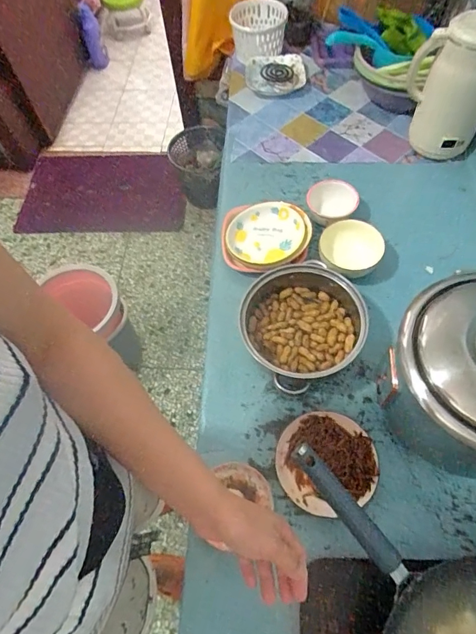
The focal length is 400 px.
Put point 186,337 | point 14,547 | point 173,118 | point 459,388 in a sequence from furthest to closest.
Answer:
point 173,118 > point 186,337 > point 459,388 > point 14,547

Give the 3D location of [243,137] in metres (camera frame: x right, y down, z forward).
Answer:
(0.015, -0.499, 1.113)

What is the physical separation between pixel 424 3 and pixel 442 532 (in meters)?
1.58

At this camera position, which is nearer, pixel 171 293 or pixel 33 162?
pixel 171 293

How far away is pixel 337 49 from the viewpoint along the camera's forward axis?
45.43 inches

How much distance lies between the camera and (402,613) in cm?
55.8

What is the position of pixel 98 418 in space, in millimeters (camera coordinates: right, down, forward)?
(-128, 93, 373)

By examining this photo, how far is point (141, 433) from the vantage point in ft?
1.23

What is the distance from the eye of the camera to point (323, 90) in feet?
3.85

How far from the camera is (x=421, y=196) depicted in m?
0.97

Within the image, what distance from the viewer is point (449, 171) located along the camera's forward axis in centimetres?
100.7

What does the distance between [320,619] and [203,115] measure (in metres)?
1.65

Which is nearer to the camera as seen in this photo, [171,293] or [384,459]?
[384,459]

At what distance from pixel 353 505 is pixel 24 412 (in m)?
0.44

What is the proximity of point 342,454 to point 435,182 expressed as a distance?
0.72 meters

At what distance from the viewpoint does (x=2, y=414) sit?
246 mm

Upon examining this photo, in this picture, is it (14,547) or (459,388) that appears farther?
(459,388)

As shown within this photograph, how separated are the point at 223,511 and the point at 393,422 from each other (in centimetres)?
46.2

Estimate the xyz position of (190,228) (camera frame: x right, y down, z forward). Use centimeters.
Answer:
(-20.9, -39.2, 177.3)

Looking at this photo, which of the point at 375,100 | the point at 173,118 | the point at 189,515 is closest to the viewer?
the point at 189,515

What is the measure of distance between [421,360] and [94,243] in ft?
4.76

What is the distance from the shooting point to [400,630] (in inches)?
21.79

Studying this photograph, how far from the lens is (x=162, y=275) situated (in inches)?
63.58
